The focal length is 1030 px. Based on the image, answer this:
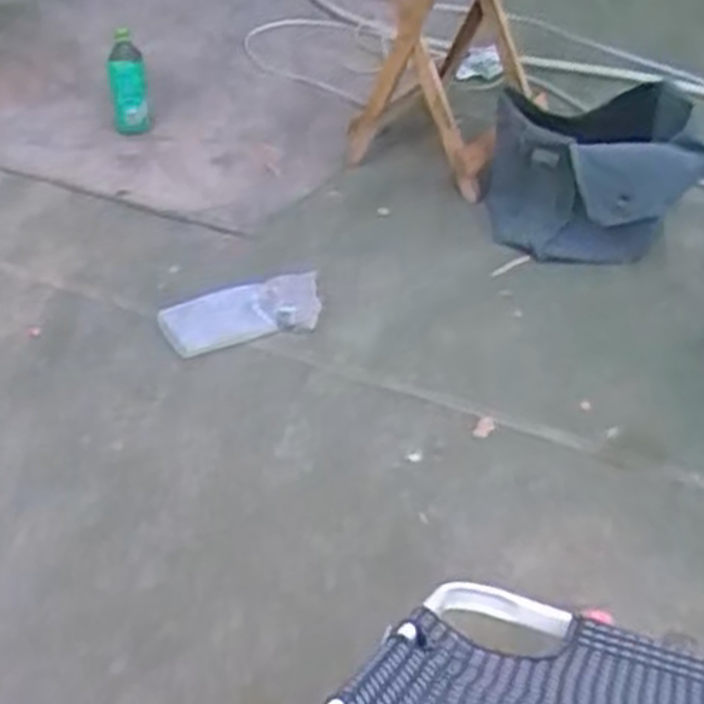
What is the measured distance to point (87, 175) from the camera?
197.8cm

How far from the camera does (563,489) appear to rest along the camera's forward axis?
1326 mm

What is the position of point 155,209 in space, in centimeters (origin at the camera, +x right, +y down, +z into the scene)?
(-36.8, -26.7, 190.8)

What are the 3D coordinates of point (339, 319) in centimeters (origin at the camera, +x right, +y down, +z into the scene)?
(-2.0, -5.2, 161.8)

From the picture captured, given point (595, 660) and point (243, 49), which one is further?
point (243, 49)

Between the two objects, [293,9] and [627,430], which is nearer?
[627,430]

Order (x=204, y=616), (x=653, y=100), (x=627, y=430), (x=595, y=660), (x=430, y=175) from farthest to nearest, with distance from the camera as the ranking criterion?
(x=430, y=175) > (x=653, y=100) > (x=627, y=430) > (x=204, y=616) > (x=595, y=660)

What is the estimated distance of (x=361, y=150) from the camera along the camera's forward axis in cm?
196.2

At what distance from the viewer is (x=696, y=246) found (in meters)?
1.73

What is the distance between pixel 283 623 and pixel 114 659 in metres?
0.20

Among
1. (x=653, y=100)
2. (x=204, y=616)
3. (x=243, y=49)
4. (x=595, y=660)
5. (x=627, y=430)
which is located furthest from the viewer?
(x=243, y=49)

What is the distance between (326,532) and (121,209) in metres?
0.89

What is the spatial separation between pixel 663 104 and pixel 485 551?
0.77 meters

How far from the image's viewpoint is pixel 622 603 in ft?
4.04

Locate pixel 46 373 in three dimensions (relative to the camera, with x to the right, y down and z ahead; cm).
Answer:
(-47.6, 3.3, 158.0)

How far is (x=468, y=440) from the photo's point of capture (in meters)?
1.42

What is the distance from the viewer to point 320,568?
4.155 ft

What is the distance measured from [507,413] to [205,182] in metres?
0.81

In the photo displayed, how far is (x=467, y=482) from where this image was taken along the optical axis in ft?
4.43

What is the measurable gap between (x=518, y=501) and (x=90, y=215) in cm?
102.5

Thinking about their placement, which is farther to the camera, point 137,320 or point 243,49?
point 243,49

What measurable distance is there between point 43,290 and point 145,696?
0.80 metres

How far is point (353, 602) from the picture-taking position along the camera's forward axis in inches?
48.88
